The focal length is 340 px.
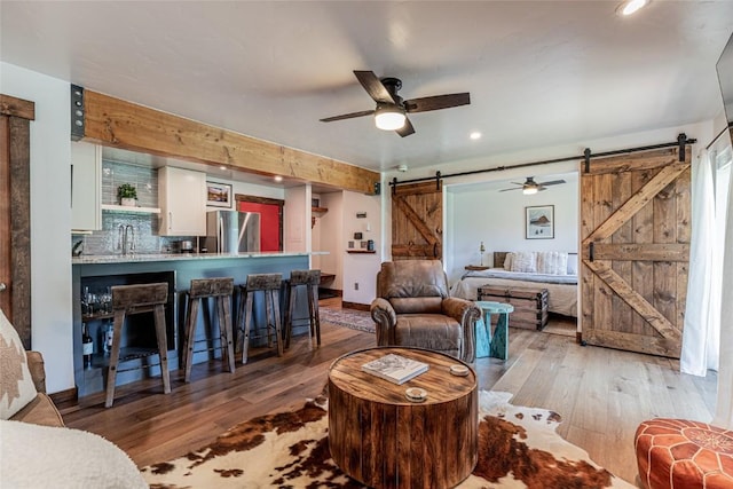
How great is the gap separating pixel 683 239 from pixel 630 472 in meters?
2.91

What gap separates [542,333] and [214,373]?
13.2ft

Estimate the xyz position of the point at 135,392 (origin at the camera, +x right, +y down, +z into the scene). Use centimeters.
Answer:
(-187, 120, 274)

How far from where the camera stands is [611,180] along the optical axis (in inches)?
155

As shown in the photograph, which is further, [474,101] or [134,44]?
[474,101]

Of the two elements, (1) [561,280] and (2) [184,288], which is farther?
(1) [561,280]

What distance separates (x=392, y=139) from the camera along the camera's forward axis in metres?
4.00

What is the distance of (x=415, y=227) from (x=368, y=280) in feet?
4.26

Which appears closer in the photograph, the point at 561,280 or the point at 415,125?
the point at 415,125

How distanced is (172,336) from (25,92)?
86.7 inches

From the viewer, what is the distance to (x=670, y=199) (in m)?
3.61

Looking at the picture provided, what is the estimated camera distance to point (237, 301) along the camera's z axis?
12.3 feet

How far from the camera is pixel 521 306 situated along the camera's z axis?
4.86 m

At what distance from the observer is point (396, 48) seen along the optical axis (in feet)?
6.97

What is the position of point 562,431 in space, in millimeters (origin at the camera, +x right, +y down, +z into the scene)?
(1258, 1195, 2160)

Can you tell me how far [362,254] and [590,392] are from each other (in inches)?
158

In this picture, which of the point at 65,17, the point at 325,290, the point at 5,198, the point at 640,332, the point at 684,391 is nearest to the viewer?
the point at 65,17

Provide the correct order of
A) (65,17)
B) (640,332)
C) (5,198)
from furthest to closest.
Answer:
(640,332) → (5,198) → (65,17)

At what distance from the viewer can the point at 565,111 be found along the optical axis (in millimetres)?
3158

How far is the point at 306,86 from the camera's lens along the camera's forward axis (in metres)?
2.64

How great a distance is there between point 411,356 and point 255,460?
1.09 meters

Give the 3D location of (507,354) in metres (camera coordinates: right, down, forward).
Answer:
(1.53, 1.19, 3.64)

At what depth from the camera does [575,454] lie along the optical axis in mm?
1910
